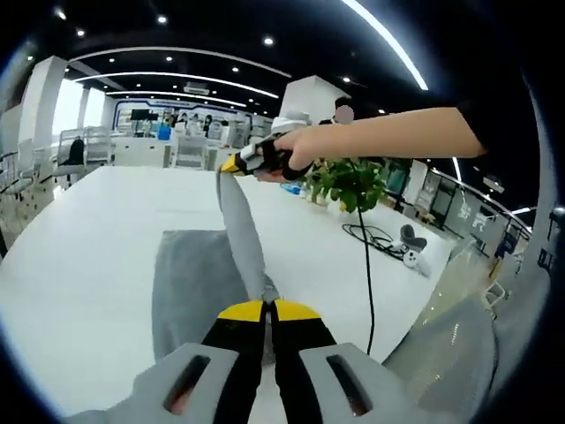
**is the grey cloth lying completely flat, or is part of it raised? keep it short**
part of it is lifted up

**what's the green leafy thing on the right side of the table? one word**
plant

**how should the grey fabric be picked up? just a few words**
pinch it by a corner or edge

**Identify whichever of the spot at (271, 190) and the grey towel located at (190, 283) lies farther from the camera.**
My answer is the spot at (271, 190).

